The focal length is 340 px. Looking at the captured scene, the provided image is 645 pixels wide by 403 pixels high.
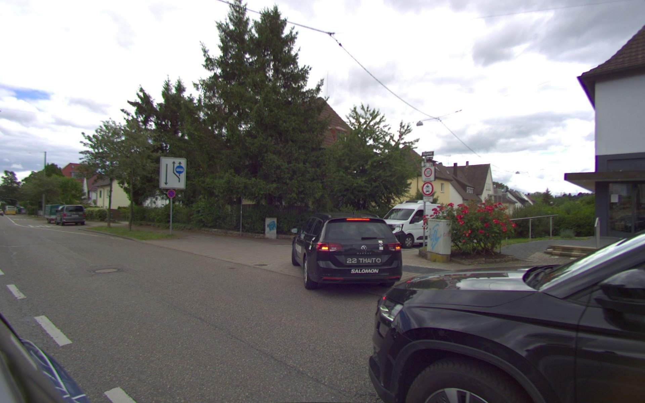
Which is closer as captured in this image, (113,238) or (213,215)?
(113,238)

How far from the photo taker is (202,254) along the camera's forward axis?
11025mm

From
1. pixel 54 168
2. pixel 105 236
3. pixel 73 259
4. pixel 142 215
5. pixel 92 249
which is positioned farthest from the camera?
pixel 54 168

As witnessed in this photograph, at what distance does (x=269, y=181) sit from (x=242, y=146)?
2.27 m

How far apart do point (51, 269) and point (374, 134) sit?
21.3 metres

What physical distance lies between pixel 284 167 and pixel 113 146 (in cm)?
1542

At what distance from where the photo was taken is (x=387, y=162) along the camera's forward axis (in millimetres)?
25261

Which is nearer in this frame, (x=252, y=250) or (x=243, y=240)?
(x=252, y=250)

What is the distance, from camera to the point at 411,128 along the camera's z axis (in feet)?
84.0

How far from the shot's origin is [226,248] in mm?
12895

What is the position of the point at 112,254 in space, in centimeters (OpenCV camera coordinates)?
(-637, 164, 1041)

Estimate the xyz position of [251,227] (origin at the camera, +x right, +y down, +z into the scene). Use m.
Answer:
(-3.66, 1.49, 18.67)

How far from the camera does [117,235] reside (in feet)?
60.9

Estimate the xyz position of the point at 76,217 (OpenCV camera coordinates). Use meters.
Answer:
(-23.50, 1.59, 32.63)

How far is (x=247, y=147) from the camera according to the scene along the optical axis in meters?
21.1

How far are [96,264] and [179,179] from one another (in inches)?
384

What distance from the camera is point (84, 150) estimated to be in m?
23.3

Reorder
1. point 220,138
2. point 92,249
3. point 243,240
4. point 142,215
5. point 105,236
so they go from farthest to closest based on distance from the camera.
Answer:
point 142,215 → point 220,138 → point 105,236 → point 243,240 → point 92,249

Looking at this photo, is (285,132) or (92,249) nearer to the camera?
(92,249)

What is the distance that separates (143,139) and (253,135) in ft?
23.0

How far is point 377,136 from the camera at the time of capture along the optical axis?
26850 millimetres

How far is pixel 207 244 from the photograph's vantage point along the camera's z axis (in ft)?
47.1

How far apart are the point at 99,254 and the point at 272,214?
9.45m
